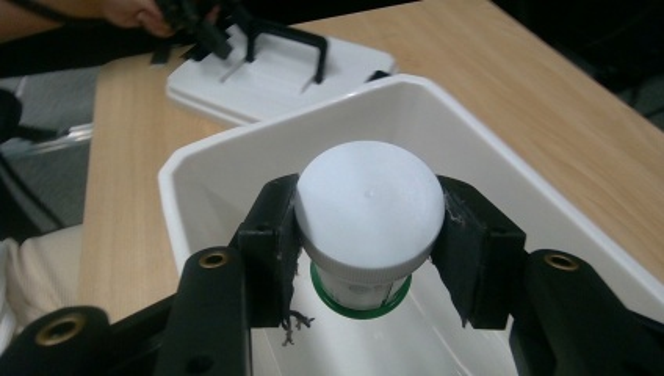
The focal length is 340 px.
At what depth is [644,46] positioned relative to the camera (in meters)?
1.13

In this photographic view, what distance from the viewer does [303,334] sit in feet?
0.83

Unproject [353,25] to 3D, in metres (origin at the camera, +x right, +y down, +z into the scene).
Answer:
(0.033, -0.243, 0.510)

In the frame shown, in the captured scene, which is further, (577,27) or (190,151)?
(577,27)

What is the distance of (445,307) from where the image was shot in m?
0.26

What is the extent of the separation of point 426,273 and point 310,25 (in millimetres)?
407

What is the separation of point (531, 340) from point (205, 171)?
179 millimetres

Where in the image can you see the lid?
[274,74]

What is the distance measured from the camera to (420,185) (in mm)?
84

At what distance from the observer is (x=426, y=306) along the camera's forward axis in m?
0.26

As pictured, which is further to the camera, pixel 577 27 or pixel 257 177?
pixel 577 27

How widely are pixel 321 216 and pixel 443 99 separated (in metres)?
0.17

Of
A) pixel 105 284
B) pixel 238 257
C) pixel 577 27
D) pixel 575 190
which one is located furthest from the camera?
pixel 577 27

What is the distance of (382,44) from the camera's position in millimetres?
480

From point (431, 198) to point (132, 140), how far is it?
1.241ft

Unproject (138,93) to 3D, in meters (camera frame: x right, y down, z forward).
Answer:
(-0.236, -0.116, 0.415)

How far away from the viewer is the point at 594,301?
5.6 cm

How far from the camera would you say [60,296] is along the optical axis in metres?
0.32
